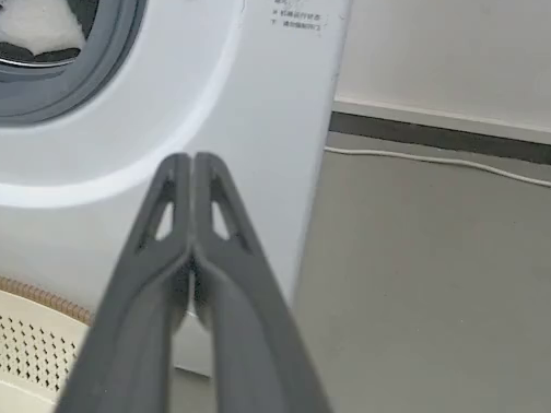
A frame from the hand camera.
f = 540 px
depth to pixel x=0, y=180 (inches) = 18.7
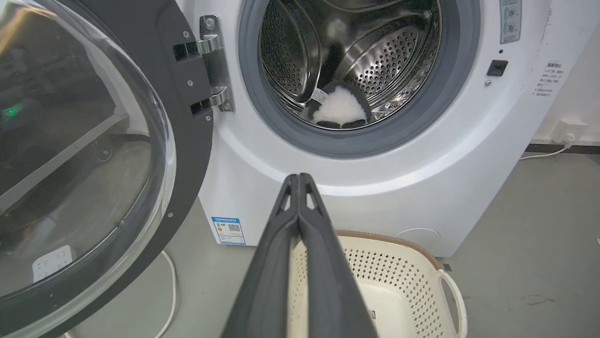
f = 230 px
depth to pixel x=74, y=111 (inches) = 8.8
